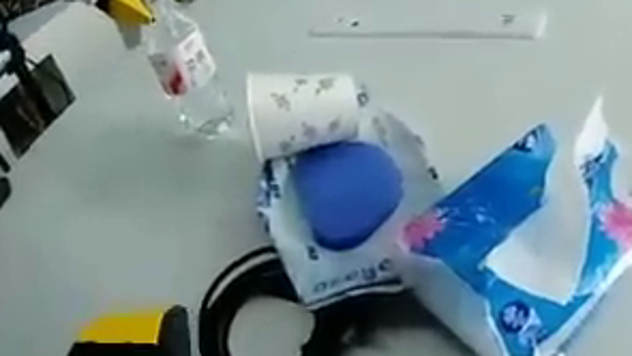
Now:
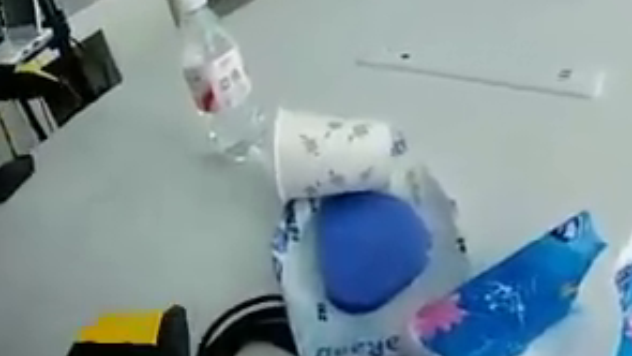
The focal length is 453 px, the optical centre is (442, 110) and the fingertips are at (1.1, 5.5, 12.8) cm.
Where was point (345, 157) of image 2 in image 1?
[315, 109]
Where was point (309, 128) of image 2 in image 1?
[278, 86]
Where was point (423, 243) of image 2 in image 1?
[395, 178]
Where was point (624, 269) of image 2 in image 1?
[584, 164]
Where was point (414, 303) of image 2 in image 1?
[398, 224]
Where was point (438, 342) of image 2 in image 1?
[426, 247]
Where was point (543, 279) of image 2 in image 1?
[512, 186]
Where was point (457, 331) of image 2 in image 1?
[441, 236]
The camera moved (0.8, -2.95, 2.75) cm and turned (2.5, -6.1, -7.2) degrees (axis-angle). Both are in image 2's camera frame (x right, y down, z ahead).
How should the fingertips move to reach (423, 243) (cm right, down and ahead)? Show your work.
Same point in image 1: (395, 178)
Lens distortion: too large to triangulate
Depth by eye ~ 30.2 cm
Right of the camera ~ -1.4 cm
Down from the camera ~ 9.1 cm
Offset = (right, down, depth) - fingertips = (-1.4, 9.1, 30.2) - (1.1, 5.5, 12.8) = (-2.5, 3.6, 17.4) cm
Between the fingers? no
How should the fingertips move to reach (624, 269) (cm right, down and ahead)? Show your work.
Same point in image 1: (584, 164)
Lens distortion: too large to triangulate
Depth by eye ~ 21.2 cm
Right of the camera ~ 9.4 cm
Down from the camera ~ 8.2 cm
Offset = (right, down, depth) - fingertips = (9.4, 8.2, 21.2) - (1.1, 5.5, 12.8) = (8.3, 2.7, 8.4) cm
Between the fingers? no
